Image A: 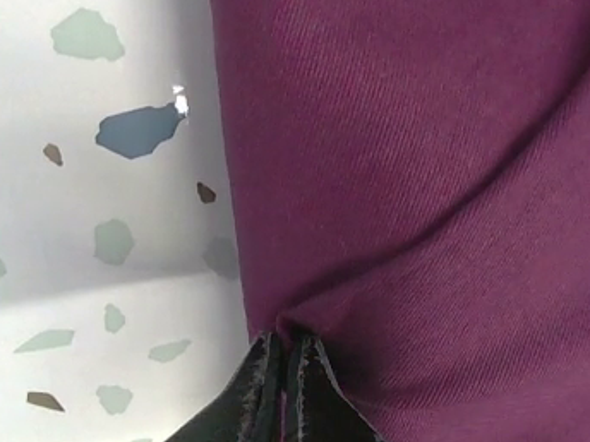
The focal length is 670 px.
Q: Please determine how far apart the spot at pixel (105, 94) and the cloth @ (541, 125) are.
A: 9.1 cm or so.
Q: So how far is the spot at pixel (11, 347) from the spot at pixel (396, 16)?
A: About 11.6 cm.
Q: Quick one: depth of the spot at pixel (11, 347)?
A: Its depth is about 16.0 cm.
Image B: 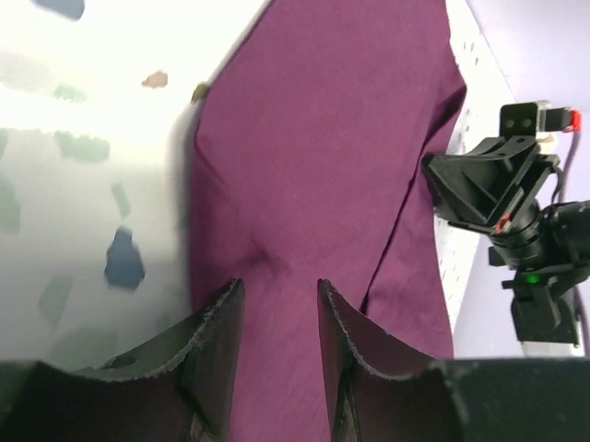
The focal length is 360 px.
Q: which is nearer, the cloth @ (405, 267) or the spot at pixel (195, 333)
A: The spot at pixel (195, 333), by the look of it.
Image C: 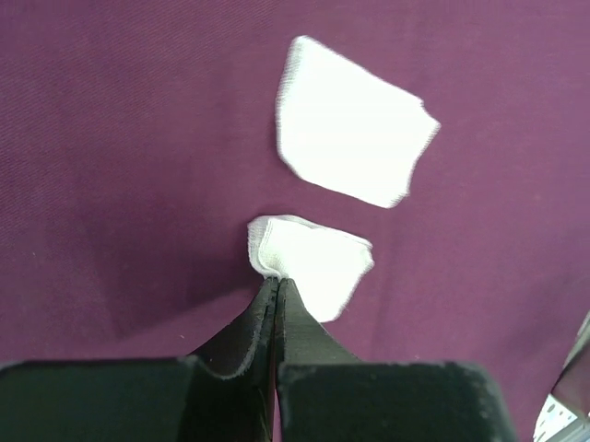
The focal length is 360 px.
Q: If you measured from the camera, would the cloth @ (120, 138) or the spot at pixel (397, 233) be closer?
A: the cloth @ (120, 138)
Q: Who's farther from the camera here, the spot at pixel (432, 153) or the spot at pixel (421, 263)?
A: The spot at pixel (421, 263) is the more distant one.
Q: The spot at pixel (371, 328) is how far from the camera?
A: 20.5 cm, roughly.
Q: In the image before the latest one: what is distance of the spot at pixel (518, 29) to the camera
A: Roughly 36.2 cm from the viewpoint.
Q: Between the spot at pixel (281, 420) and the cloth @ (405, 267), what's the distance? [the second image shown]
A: About 17.5 cm, straight-line.
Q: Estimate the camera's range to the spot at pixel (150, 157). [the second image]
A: Maybe 10.7 cm.
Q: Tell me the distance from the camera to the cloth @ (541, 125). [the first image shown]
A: I'd say 13.8 cm.
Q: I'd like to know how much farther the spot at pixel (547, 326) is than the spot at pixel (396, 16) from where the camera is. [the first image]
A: The gap is 2.3 cm.
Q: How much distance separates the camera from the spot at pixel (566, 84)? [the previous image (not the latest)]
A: 51.5 cm.
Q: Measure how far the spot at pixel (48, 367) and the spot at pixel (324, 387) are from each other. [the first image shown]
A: They're about 8.8 cm apart.
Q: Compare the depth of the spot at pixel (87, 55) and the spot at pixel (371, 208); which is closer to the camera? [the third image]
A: The spot at pixel (87, 55) is closer to the camera.
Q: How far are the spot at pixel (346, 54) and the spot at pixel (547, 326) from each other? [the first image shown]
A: It comes to 7.7 cm.
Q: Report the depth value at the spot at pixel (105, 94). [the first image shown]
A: Maybe 13.9 cm.
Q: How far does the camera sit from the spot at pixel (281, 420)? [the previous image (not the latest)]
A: I'd estimate 18.6 cm.
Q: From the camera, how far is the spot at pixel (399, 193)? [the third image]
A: Somewhere near 17.2 cm.
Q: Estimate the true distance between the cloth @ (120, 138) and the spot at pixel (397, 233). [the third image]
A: Estimated: 13.3 cm.
